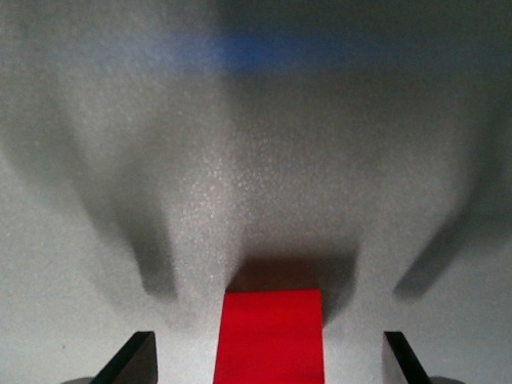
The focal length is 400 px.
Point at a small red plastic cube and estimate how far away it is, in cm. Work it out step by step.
Location: (270, 354)
Endpoints: (216, 358), (324, 353)
Size in pixels = sqrt((324 - 216)^2 + (358 - 353)^2) = 108 px
Actual size: about 3.5 cm
Depth = focal length * actual size / size in pixels = 400 * 3.5 / 108 = 13.0 cm
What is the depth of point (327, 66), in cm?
8.1
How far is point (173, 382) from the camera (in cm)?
22.1
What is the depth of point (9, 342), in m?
0.182
